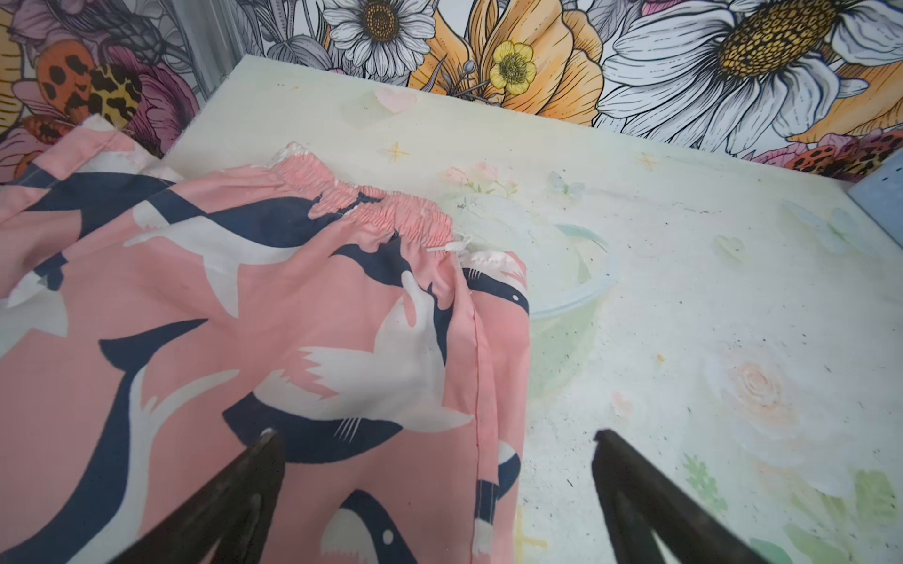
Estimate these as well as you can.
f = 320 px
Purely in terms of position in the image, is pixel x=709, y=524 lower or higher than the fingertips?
lower
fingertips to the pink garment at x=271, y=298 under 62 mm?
no
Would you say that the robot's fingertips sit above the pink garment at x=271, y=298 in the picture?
no
